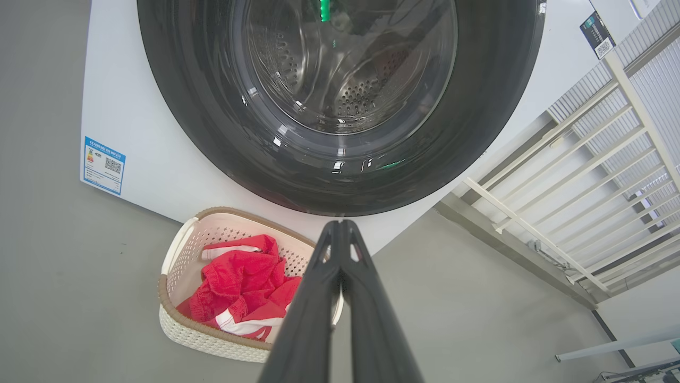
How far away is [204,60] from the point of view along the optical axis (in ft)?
1.117

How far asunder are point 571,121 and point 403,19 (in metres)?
1.455

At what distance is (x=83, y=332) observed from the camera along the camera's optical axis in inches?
13.87

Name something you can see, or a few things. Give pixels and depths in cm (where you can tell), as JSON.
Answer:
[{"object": "basket", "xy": [176, 250]}, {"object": "white barred railing", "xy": [584, 176], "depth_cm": 149.6}]

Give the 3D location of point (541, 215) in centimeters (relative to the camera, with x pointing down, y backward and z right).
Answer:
(7.3, -169.8, 133.8)

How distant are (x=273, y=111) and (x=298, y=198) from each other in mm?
151

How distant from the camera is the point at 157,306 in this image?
43.2 cm

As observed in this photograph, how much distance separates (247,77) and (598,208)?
221.0 centimetres

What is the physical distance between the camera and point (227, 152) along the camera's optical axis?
0.417 m

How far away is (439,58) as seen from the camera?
362mm

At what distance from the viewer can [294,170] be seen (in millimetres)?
448

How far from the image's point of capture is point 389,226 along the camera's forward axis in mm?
521

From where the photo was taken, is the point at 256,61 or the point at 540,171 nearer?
the point at 256,61

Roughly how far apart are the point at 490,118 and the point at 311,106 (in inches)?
10.81

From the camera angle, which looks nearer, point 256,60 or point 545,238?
point 256,60

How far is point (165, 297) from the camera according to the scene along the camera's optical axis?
1.141 feet

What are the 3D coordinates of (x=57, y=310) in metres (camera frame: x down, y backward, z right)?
(0.152, -0.345, -0.406)
